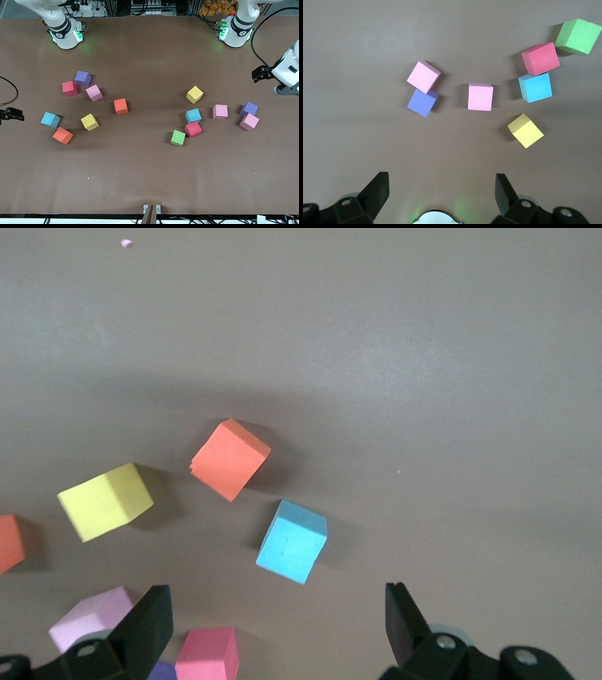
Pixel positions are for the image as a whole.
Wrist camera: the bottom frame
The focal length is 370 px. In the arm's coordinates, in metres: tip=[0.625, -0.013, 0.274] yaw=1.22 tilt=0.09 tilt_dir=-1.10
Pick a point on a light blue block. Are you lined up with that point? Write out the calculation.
Light blue block: pixel (292, 541)
Spot straight below the gripper: (306, 463)
Gap right in the image ≈ -0.014 m
Gap up in the image ≈ -0.073 m
Image right, in the arm's axes = (cos(yaw), sin(yaw)) = (cos(1.22), sin(1.22)) = (0.344, 0.939)
Image up, in the arm's axes = (-sin(yaw), cos(yaw)) = (-0.939, 0.344)
Move = gap right × image right + gap up × image up = -0.014 × (0.344, 0.939) + (-0.073) × (-0.939, 0.344) = (0.064, -0.038) m
Goal = tip + move = (0.625, -0.013) + (0.064, -0.038) = (0.689, -0.051) m
Distance to move = √(0.064² + (-0.038)²) = 0.074 m
Lined up (within 0.02 m)? 0.074 ≥ 0.02, so no
